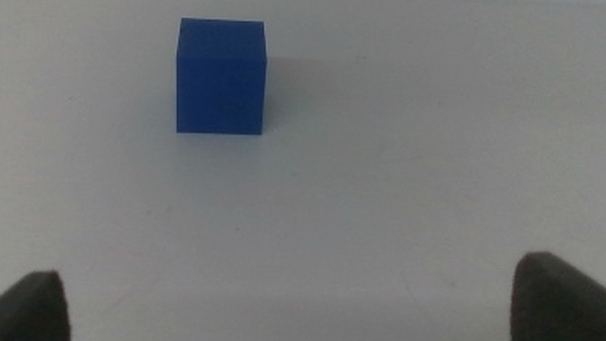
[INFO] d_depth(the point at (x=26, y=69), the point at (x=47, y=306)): 14.7 in
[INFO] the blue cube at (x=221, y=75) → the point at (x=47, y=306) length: 12.2 in
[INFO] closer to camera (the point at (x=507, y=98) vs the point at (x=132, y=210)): the point at (x=132, y=210)
